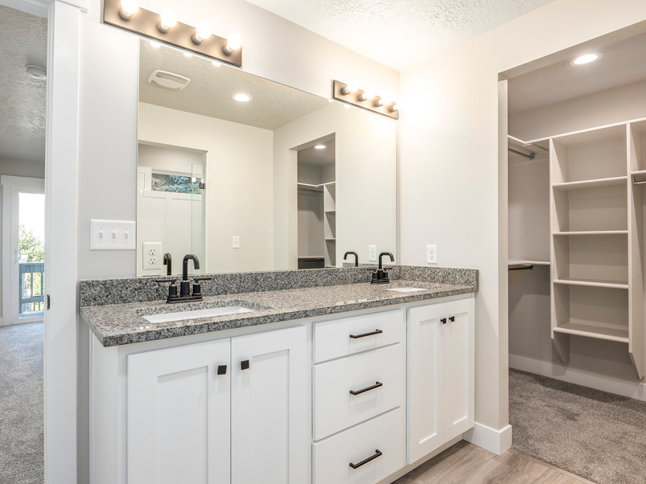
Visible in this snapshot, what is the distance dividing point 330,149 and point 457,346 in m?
1.41

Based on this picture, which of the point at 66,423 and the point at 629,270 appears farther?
the point at 629,270

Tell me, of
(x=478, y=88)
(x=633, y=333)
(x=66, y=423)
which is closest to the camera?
(x=66, y=423)

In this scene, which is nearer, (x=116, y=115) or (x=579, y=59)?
(x=116, y=115)

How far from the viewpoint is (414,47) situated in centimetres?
241

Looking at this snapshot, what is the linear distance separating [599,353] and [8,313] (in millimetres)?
7217

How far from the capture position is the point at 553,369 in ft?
11.2

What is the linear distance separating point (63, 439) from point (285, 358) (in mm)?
893

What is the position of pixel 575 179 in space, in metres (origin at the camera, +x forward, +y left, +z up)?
(3.22, -2.12, 0.53)

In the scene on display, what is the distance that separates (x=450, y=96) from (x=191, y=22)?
160 centimetres

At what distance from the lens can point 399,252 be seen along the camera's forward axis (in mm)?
2695

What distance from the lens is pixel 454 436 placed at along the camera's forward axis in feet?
6.90

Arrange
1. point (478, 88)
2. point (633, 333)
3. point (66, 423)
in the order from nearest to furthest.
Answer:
point (66, 423)
point (478, 88)
point (633, 333)

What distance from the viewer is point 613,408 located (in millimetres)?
2774

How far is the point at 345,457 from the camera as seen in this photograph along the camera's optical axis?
4.98ft

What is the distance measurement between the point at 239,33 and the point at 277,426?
1840 mm

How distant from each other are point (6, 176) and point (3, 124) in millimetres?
1761

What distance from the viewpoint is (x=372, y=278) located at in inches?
96.1

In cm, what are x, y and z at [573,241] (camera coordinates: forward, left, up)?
(326, -213, 0)

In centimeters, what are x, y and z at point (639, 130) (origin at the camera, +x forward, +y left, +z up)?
(280, -229, 81)

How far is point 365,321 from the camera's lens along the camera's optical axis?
1.61m

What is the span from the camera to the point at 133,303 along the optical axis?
4.88 feet

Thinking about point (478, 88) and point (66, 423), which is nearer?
point (66, 423)
